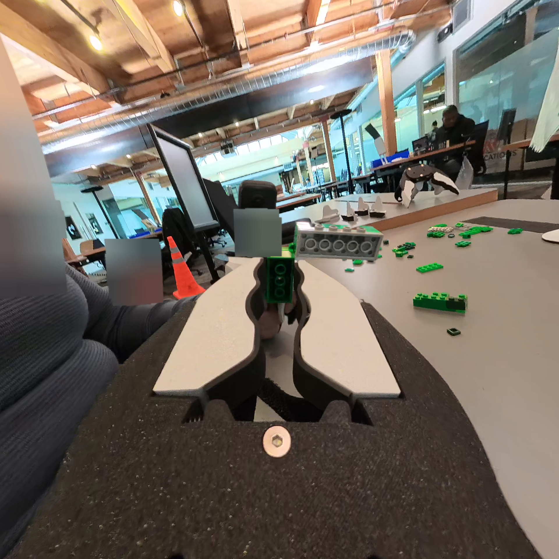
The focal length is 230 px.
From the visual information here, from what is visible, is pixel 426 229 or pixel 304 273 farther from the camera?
pixel 426 229

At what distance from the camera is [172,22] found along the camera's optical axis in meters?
3.327

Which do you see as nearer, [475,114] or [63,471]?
[63,471]

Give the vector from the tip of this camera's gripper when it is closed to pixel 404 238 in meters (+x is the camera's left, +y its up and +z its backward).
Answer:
(-0.284, 0.084, -0.390)

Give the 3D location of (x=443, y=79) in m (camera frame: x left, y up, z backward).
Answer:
(-3.320, 4.058, -4.755)

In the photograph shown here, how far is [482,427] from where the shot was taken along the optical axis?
14.5 cm

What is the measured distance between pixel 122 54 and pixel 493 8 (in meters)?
5.611

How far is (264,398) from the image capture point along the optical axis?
0.208m

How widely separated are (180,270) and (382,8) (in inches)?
203.30

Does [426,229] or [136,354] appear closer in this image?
[136,354]

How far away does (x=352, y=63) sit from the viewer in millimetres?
4366

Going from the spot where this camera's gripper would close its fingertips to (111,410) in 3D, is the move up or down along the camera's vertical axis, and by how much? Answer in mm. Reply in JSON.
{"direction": "down", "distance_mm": 42}

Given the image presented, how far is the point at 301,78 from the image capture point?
437.7 centimetres

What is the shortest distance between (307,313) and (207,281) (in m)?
3.097

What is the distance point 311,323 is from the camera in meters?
0.085

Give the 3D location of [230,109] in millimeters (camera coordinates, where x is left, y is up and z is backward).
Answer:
(947, 3255, -4501)

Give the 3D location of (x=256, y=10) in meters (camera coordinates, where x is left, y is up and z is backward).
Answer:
(0.344, 4.051, -3.526)

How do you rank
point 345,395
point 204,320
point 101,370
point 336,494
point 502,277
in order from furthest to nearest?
1. point 502,277
2. point 101,370
3. point 204,320
4. point 345,395
5. point 336,494

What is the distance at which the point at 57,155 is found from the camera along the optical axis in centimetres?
450.8

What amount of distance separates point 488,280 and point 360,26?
5.761m

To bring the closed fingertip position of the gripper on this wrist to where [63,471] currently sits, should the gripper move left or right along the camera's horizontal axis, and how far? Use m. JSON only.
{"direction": "left", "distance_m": 0.044}

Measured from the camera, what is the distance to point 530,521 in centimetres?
10.6

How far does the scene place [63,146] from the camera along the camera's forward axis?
13.781 feet

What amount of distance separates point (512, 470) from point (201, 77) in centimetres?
576.4

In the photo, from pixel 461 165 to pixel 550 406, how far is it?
360.7 centimetres

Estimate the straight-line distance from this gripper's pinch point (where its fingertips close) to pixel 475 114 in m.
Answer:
6.202

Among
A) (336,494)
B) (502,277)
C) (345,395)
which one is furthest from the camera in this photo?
(502,277)
